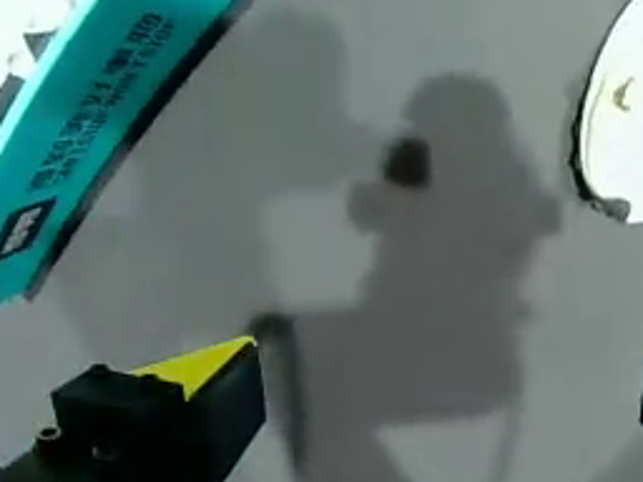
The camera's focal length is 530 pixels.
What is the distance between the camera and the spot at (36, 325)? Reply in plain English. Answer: I'd estimate 17.3 inches.
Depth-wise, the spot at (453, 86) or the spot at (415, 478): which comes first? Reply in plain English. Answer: The closer one is the spot at (453, 86).
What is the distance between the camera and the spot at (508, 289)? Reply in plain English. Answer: Somewhere near 13.8 inches.
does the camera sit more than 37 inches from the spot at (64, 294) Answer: no
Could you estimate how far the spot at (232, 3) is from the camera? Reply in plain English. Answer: I'd estimate 13.1 inches.
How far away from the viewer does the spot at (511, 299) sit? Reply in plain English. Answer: About 13.9 inches.
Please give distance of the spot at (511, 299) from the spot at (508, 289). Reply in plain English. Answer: About 0.3 inches, straight-line.
